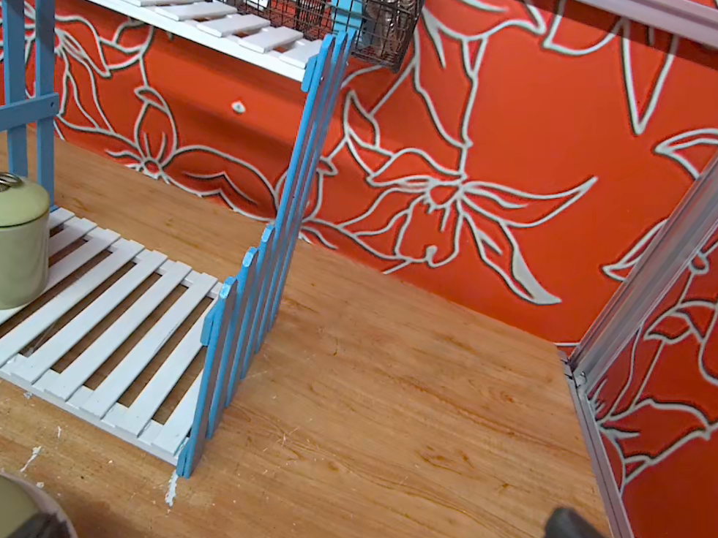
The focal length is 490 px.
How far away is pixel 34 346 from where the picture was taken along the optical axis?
0.399 metres

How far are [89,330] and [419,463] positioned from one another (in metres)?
0.323

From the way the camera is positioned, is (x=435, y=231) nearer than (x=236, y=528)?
No

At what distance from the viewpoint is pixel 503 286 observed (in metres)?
0.730

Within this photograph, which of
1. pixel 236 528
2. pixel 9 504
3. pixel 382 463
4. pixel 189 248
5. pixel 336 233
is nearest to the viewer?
pixel 9 504

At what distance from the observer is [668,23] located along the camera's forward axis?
54.3 centimetres

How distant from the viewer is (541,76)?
23.71 inches

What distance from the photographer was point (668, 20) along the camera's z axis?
0.543m

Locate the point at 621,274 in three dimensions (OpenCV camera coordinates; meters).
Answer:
(0.339, 0.006, 0.694)

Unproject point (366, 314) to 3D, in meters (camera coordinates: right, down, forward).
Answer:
(0.005, 0.053, 0.622)

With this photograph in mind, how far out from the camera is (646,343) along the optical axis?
658 mm

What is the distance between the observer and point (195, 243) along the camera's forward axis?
24.19 inches

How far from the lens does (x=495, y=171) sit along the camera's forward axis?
66.2 centimetres

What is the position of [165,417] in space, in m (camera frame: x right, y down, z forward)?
(-0.165, 0.116, 0.398)

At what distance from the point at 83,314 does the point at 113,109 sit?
1.345 ft

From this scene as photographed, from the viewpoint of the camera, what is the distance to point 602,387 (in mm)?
716

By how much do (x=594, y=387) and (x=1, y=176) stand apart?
749 millimetres

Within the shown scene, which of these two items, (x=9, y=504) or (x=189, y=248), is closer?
(x=9, y=504)

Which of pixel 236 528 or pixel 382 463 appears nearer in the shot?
pixel 236 528

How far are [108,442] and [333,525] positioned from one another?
7.26 inches

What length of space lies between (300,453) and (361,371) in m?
0.132

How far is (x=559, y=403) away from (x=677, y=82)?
1.183 feet

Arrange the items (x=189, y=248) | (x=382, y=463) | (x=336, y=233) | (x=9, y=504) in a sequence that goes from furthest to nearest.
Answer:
(x=336, y=233)
(x=189, y=248)
(x=382, y=463)
(x=9, y=504)
